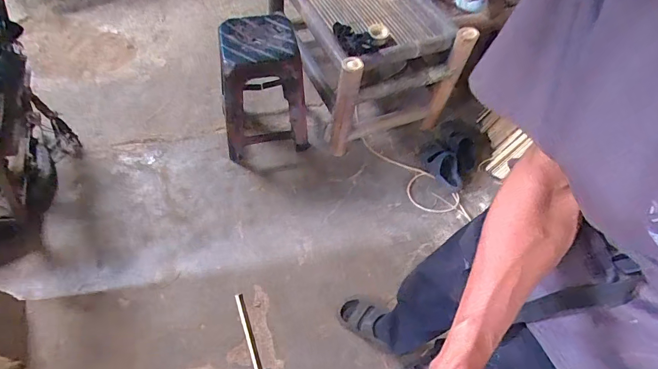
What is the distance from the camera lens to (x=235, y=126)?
1452mm

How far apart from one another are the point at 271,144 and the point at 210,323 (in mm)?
714

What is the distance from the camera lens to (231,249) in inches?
51.50

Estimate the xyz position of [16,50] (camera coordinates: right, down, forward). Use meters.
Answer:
(-1.085, -0.466, 1.223)

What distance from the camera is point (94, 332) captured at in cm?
108.5

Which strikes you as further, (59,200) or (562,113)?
(59,200)

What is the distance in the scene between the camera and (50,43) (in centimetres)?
185.2

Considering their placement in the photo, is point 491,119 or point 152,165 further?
point 491,119

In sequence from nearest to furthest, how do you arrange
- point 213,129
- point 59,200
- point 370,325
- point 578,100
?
point 578,100, point 370,325, point 59,200, point 213,129

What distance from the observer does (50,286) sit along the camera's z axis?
1.147 metres

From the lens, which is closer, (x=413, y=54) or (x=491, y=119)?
(x=413, y=54)

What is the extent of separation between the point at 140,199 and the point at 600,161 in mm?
1443

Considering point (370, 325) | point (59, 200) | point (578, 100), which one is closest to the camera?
point (578, 100)

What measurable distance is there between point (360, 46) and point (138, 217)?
997mm

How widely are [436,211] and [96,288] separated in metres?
1.247

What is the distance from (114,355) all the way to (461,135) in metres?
1.474

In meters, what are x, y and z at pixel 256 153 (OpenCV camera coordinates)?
(-0.294, -0.124, 1.481)

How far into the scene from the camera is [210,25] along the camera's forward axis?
196.7cm

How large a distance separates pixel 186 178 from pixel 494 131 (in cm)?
127.3

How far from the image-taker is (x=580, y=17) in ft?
0.857

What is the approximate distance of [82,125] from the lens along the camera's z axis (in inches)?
58.77

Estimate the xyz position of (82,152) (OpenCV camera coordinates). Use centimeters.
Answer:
(-104.3, -13.6, 149.3)

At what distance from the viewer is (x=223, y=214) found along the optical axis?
139.2cm
